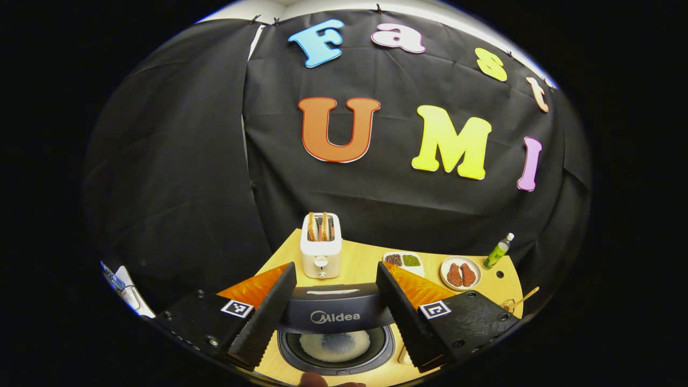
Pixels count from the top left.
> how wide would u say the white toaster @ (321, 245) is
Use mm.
That'd be about 111mm.
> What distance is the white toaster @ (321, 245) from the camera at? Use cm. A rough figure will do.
It's roughly 42cm from the lens.
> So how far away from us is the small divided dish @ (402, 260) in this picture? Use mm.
The small divided dish @ (402, 260) sits about 556mm away.
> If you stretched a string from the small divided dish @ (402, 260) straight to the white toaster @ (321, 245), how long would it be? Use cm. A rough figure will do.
My estimate is 33cm.
